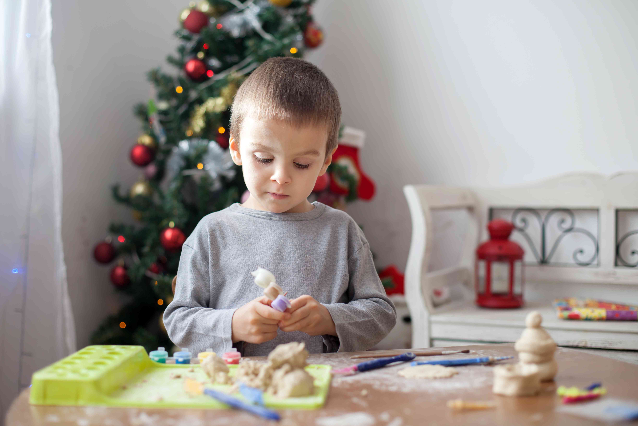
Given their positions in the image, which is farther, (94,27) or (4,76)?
(94,27)

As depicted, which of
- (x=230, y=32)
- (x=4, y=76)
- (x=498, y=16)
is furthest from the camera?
(x=498, y=16)

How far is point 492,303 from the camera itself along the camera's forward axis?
190 cm

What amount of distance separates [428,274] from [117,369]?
1.42 meters

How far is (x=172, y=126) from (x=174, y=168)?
0.20 meters

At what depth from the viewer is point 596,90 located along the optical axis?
6.93ft

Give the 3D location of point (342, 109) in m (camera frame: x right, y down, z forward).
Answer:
(0.11, -0.47, 2.51)

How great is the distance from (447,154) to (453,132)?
94 millimetres

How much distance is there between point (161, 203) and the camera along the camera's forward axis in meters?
1.94

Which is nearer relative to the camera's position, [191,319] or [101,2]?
[191,319]

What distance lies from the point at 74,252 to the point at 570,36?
2039 mm

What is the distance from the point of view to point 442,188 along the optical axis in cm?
196

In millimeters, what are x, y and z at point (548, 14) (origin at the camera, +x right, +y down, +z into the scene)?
(899, -777, 2154)

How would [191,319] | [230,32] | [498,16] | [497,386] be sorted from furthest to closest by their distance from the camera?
[498,16]
[230,32]
[191,319]
[497,386]

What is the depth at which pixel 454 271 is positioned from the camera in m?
2.07

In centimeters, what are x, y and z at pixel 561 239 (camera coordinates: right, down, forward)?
(95, 10, 215)

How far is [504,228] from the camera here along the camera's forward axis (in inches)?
75.7

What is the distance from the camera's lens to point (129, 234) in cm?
198

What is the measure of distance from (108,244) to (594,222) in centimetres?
183

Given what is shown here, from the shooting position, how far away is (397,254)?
7.88 ft

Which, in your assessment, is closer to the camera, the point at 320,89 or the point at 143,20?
the point at 320,89

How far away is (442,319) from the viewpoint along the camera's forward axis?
176cm

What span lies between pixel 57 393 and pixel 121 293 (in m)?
1.71
